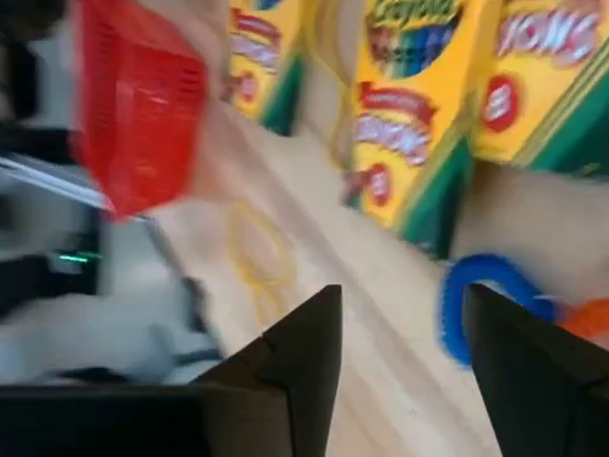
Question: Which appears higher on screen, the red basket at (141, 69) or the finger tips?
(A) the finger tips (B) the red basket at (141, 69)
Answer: B

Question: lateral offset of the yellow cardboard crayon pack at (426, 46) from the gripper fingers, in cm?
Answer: 1.2 cm right.

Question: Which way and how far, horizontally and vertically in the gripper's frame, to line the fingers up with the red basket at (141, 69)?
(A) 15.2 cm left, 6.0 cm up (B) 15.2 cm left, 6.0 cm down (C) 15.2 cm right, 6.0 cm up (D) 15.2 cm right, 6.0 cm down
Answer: A

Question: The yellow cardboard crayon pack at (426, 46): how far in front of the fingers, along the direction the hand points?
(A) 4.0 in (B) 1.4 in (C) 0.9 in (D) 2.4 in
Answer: D

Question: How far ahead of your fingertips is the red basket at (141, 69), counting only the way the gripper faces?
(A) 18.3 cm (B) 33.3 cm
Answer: A

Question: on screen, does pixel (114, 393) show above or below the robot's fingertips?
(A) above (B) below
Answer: B

